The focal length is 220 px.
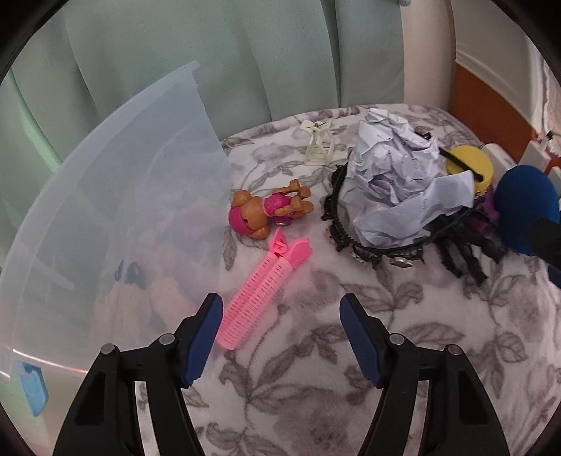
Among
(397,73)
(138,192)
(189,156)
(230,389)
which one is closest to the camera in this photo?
(138,192)

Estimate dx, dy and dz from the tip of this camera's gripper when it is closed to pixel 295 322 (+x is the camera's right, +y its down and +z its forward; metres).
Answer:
(0.012, 0.027, 0.024)

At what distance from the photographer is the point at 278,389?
5.08 inches

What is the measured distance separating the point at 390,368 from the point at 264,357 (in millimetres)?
107

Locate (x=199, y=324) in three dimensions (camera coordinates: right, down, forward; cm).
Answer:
(-3.6, 3.7, 8.6)

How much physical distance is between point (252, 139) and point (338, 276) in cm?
26.2

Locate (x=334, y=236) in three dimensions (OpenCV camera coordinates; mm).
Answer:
(46, -3, 176)

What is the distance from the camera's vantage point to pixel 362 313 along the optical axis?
92 millimetres

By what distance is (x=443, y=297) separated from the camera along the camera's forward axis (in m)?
0.127

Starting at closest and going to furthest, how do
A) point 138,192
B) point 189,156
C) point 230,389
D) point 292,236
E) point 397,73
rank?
point 138,192 < point 230,389 < point 189,156 < point 292,236 < point 397,73

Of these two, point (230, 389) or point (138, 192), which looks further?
point (230, 389)

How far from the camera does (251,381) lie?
137 mm

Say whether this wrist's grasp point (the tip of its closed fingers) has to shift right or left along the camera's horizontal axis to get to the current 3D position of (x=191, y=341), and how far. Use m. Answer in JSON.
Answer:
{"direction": "left", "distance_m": 0.035}

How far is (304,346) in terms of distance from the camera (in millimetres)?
143

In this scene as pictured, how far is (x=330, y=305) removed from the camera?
15.4 centimetres

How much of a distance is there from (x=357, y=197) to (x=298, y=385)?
142 mm

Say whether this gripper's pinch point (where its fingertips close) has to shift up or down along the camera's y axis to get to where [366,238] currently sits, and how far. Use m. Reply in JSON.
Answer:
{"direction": "up", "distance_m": 0.036}

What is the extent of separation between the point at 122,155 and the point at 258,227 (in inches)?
5.17

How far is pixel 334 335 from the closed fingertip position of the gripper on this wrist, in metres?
0.053

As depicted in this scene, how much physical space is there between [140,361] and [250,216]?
0.146 m

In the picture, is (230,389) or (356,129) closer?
(230,389)

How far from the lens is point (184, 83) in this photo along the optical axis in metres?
0.134

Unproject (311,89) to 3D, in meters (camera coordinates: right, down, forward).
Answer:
(0.047, -0.223, 0.258)

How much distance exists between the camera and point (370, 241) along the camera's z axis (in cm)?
13.8

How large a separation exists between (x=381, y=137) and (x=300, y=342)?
0.496 feet

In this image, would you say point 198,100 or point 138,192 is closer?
point 138,192

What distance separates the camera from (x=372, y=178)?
11.7 centimetres
